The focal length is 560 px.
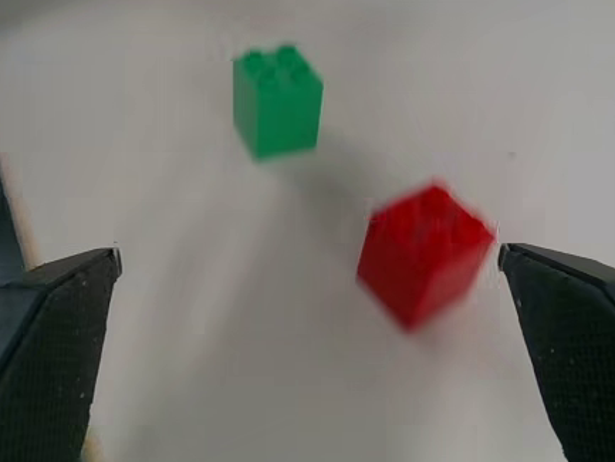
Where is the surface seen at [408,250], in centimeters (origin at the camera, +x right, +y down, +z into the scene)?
(3.3, 0.6, 18.8)

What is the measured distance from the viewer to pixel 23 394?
0.07 metres

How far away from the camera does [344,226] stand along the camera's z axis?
0.793 ft

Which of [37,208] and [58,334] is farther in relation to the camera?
[37,208]

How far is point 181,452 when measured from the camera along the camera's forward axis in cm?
17.4

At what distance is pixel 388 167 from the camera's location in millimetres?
269

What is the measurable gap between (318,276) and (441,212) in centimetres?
5.5

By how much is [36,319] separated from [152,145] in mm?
207

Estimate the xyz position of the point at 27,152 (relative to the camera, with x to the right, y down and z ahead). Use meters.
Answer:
(-0.131, -0.037, 0.256)

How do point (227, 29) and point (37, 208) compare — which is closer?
point (37, 208)

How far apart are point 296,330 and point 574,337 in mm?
132

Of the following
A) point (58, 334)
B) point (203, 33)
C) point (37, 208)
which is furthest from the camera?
point (203, 33)

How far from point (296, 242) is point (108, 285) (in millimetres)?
141

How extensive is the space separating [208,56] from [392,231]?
18.3cm

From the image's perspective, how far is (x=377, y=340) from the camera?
206 mm

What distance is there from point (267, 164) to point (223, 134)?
30mm

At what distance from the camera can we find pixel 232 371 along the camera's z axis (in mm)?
193

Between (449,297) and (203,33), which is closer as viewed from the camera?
(449,297)

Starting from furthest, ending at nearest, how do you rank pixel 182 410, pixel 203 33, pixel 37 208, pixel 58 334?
pixel 203 33, pixel 37 208, pixel 182 410, pixel 58 334

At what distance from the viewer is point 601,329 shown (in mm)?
76

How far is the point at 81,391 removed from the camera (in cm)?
8.3

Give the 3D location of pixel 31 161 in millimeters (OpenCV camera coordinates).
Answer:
(-127, -32, 253)

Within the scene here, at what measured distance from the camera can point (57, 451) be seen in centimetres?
7.3
